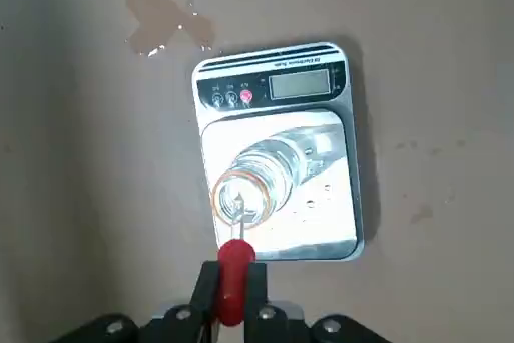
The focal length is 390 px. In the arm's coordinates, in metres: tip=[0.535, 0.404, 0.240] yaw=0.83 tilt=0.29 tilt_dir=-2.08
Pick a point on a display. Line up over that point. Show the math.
Display: pixel (307, 83)
Going straight down, the gripper lands at: (311, 166)
Gap right in the picture ≈ -0.007 m
Gap up in the picture ≈ 0.072 m
Picture right, in the arm's axes = (cos(yaw), sin(yaw)) = (cos(0.83), sin(0.83)) = (0.675, 0.738)
Picture up, in the arm's axes = (-sin(yaw), cos(yaw)) = (-0.738, 0.675)
Move = gap right × picture right + gap up × picture up = -0.007 × (0.675, 0.738) + 0.072 × (-0.738, 0.675) = (-0.058, 0.043) m
New position = tip + move = (0.535, 0.404) + (-0.058, 0.043) = (0.477, 0.447) m
Distance to move = √((-0.058)² + 0.043²) = 0.072 m
Lined up before the move (within 0.02 m)? 0.072 ≥ 0.02, so no
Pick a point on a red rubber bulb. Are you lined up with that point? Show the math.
Red rubber bulb: pixel (237, 253)
Going straight down, the gripper lands at: (311, 166)
Gap right in the picture ≈ 0.001 m
Gap up in the picture ≈ 0.011 m, ignoring height (the point only appears below the landing spot because of the viewpoint)
Picture right, in the arm's axes = (cos(yaw), sin(yaw)) = (cos(0.83), sin(0.83)) = (0.675, 0.738)
Picture up, in the arm's axes = (-sin(yaw), cos(yaw)) = (-0.738, 0.675)
Move = gap right × picture right + gap up × picture up = 0.001 × (0.675, 0.738) + 0.011 × (-0.738, 0.675) = (-0.007, 0.008) m
New position = tip + move = (0.535, 0.404) + (-0.007, 0.008) = (0.528, 0.412) m
Distance to move = √((-0.007)² + 0.008²) = 0.011 m
Lined up (within 0.02 m)? 0.011 < 0.02, so yes
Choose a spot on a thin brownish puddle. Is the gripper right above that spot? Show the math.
Thin brownish puddle: pixel (159, 15)
Going straight down, the gripper lands at: (311, 166)
Gap right in the picture ≈ -0.161 m
Gap up in the picture ≈ 0.140 m
Picture right, in the arm's axes = (cos(yaw), sin(yaw)) = (cos(0.83), sin(0.83)) = (0.675, 0.738)
Picture up, in the arm's axes = (-sin(yaw), cos(yaw)) = (-0.738, 0.675)
Move = gap right × picture right + gap up × picture up = -0.161 × (0.675, 0.738) + 0.140 × (-0.738, 0.675) = (-0.212, -0.024) m
New position = tip + move = (0.535, 0.404) + (-0.212, -0.024) = (0.323, 0.380) m
Distance to move = √((-0.212)² + (-0.024)²) = 0.213 m
Lined up (within 0.02 m)? 0.213 ≥ 0.02, so no
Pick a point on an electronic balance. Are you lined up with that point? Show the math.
Electronic balance: pixel (275, 118)
Going straight down, the gripper lands at: (311, 166)
Gap right in the picture ≈ -0.034 m
Gap up in the picture ≈ 0.040 m
Picture right, in the arm's axes = (cos(yaw), sin(yaw)) = (cos(0.83), sin(0.83)) = (0.675, 0.738)
Picture up, in the arm's axes = (-sin(yaw), cos(yaw)) = (-0.738, 0.675)
Move = gap right × picture right + gap up × picture up = -0.034 × (0.675, 0.738) + 0.040 × (-0.738, 0.675) = (-0.052, 0.002) m
New position = tip + move = (0.535, 0.404) + (-0.052, 0.002) = (0.483, 0.406) m
Distance to move = √((-0.052)² + 0.002²) = 0.052 m
Lined up (within 0.02 m)? 0.052 ≥ 0.02, so no
